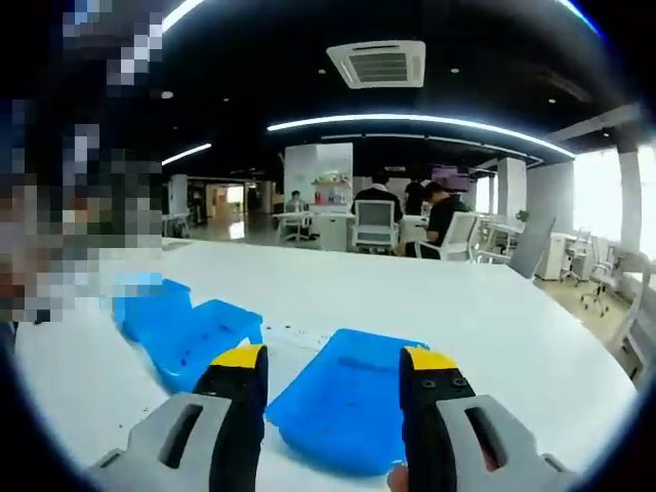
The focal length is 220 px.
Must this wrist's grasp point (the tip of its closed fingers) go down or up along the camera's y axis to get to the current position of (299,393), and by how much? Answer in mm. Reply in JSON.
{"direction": "down", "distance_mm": 100}

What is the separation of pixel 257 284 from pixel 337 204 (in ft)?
11.283

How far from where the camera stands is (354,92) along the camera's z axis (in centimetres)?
239.4

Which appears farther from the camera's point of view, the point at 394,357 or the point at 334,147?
the point at 334,147

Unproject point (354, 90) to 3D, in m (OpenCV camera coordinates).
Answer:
(0.301, -2.099, 2.339)

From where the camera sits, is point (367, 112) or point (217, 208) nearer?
point (367, 112)

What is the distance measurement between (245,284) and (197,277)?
19.3cm

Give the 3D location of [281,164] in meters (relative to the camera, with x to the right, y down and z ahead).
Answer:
(-1.104, -1.832, 4.448)

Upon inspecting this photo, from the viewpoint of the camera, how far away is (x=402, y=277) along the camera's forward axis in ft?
2.163

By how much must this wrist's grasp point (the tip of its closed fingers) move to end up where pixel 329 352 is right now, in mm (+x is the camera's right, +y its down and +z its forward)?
(-14, 81, 134)

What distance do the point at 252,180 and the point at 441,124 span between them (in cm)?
411.9

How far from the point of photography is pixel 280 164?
444.8cm

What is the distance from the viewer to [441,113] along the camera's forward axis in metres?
2.593

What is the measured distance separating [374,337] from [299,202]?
4.221 meters

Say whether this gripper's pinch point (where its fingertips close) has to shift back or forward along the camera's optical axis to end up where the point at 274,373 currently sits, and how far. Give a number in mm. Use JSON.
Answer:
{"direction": "forward", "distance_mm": 136}

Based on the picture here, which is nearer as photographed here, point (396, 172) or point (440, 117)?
point (440, 117)

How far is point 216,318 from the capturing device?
1.113ft

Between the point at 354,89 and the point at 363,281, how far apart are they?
2.773 m

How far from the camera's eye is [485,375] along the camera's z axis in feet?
0.733

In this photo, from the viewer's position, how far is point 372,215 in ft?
8.019

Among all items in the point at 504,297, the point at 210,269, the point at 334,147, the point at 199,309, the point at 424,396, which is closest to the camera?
the point at 424,396

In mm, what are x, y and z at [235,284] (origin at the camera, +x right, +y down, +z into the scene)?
(-275, 105, 573)

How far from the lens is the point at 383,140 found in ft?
14.452

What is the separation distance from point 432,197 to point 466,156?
12.241 ft

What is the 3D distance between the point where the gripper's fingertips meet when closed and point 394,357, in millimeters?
173

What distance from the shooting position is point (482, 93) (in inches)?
67.45

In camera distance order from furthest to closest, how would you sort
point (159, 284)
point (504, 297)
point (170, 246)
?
point (170, 246)
point (504, 297)
point (159, 284)
